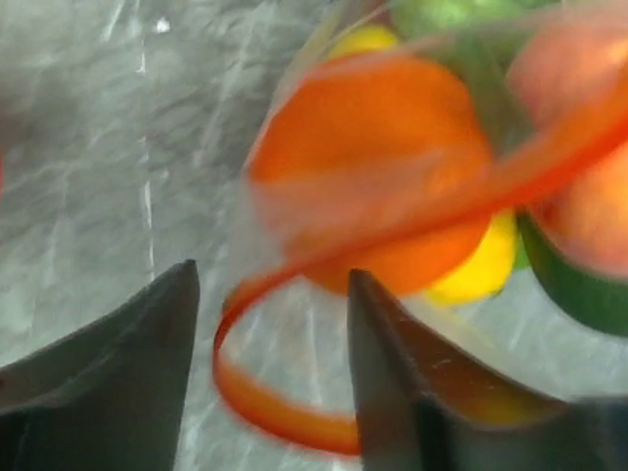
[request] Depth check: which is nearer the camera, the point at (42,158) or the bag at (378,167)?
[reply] the bag at (378,167)
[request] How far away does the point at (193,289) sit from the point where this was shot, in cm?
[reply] about 14.9 centimeters
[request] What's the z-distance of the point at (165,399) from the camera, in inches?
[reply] about 4.7 inches
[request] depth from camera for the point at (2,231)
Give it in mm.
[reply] about 231 millimeters
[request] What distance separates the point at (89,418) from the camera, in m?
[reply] about 0.076 meters
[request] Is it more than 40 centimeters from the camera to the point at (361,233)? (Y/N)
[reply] N
